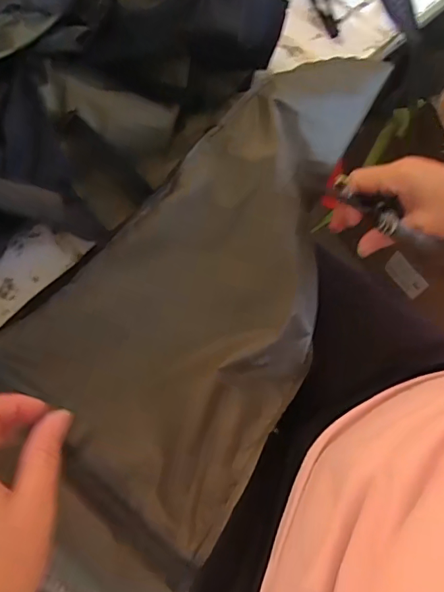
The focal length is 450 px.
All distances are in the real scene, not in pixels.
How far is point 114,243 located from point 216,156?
11.6 cm

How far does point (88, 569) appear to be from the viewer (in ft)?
1.061

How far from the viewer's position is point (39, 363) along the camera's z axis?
1.183ft

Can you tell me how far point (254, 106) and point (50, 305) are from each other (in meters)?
0.245

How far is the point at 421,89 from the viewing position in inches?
43.10

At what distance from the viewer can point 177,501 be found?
1.119 feet

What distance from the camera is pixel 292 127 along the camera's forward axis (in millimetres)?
406

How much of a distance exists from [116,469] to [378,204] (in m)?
0.309

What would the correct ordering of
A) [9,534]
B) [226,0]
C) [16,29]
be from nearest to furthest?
1. [9,534]
2. [16,29]
3. [226,0]

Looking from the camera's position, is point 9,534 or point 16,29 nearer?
point 9,534

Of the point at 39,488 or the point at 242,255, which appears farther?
the point at 242,255

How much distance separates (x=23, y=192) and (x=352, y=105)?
316 mm

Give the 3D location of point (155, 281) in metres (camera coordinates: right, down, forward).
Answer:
(-0.056, -0.013, 0.381)

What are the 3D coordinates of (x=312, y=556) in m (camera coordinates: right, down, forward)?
(0.057, 0.163, 0.300)

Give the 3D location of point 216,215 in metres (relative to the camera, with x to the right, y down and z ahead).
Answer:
(-0.005, -0.070, 0.389)

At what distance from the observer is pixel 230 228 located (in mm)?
393

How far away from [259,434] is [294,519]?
63mm

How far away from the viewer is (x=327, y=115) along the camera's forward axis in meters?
0.423

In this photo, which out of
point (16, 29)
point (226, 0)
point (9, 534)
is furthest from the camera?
point (226, 0)

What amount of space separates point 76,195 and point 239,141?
0.150 metres

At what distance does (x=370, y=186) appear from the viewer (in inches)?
15.44

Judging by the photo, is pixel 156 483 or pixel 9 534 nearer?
pixel 9 534

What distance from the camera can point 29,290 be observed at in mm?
372
